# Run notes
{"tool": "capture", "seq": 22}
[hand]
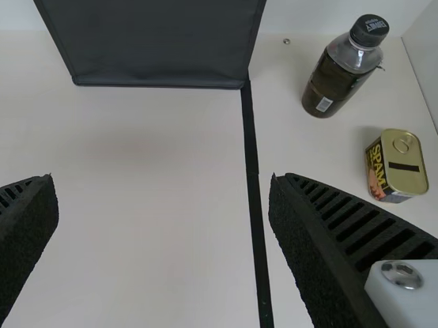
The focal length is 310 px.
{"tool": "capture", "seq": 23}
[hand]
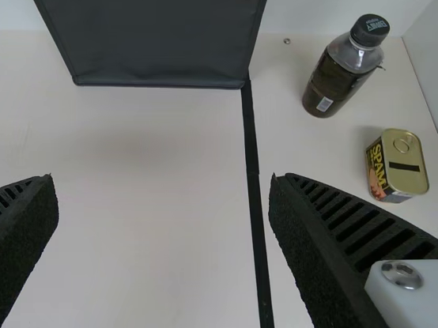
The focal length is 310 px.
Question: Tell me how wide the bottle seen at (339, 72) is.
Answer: It's about 0.072 m across.

